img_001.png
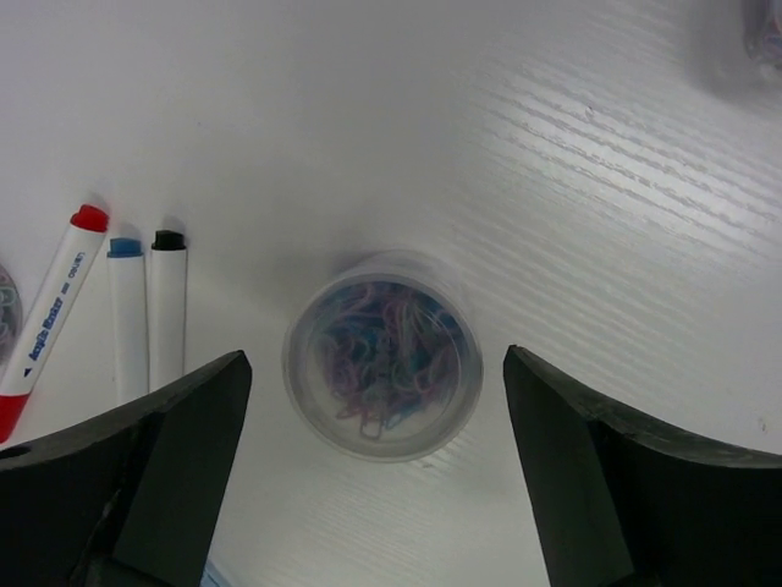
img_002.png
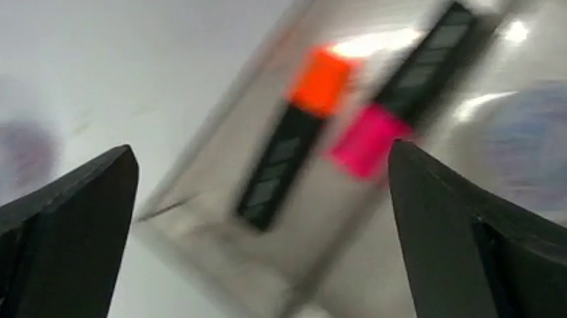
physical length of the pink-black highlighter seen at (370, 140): 10.3 centimetres.
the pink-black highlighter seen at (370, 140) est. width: 2.6 centimetres.
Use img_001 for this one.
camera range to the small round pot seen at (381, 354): 14.8 centimetres.
